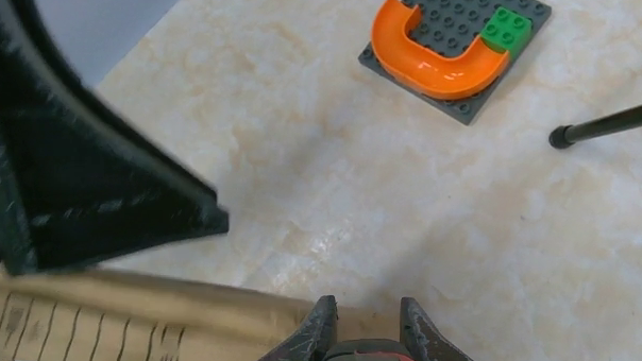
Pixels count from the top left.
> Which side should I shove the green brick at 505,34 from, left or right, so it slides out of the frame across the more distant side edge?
Right.
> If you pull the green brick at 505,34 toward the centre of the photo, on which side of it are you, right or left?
Left.
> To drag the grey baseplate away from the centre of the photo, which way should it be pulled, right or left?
Right.
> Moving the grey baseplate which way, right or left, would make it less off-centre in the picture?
Left.
